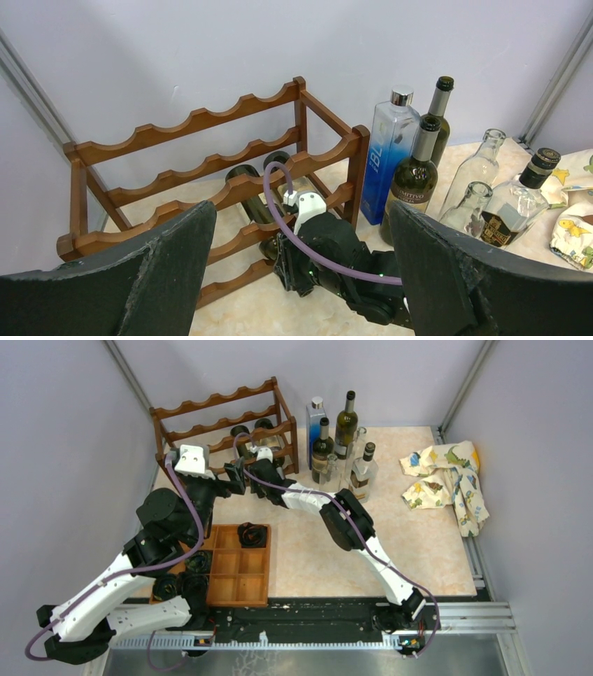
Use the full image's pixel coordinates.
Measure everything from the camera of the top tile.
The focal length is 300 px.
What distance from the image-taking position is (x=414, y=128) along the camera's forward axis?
500 mm

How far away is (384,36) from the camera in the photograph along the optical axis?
2.118 feet

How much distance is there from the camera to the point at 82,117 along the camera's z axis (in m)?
0.637

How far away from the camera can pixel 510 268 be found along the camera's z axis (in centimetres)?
6.9

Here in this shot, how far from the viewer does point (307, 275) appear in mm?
453

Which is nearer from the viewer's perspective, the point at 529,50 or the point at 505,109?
the point at 529,50

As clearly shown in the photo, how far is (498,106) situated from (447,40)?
289 millimetres

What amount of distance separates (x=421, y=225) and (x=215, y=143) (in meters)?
0.690

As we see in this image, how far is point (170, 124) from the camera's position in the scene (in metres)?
0.689

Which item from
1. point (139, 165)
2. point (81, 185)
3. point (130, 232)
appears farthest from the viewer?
point (139, 165)

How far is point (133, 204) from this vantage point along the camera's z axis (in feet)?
2.356

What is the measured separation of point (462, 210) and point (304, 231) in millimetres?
219

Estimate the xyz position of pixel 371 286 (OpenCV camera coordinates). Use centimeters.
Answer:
(8.2, 13.9, 35.3)

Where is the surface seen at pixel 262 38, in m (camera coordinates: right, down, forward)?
(-0.078, -0.258, 0.603)

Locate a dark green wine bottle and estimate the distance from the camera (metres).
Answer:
(258, 209), 0.579 metres

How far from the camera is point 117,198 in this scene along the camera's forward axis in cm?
55.9

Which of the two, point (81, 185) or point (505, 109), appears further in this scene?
point (505, 109)

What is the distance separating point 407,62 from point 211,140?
1.636ft
